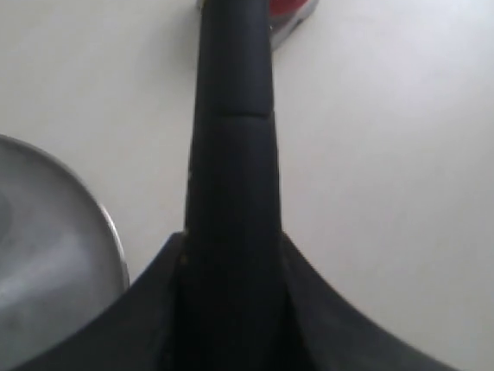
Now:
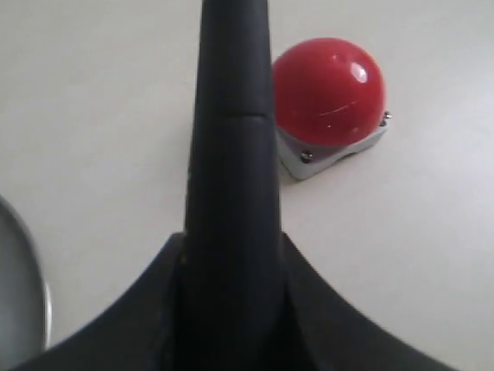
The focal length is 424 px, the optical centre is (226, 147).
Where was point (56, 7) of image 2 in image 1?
out of view
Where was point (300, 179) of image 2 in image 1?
hidden
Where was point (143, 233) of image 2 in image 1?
[150, 134]
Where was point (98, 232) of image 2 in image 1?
[112, 145]
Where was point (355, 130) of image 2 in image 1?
out of view
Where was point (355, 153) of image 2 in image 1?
[302, 20]
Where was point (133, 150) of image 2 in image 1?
[112, 71]
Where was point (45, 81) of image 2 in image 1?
[0, 33]
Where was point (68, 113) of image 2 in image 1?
[37, 56]
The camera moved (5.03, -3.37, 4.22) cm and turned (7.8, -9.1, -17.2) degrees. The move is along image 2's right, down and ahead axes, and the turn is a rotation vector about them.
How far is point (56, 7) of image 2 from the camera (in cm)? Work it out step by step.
In image 1: out of view, so can't triangulate
Depth ≈ 41.0 cm
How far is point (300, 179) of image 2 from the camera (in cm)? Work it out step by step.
In image 1: hidden, so can't triangulate
Depth ≈ 32.7 cm
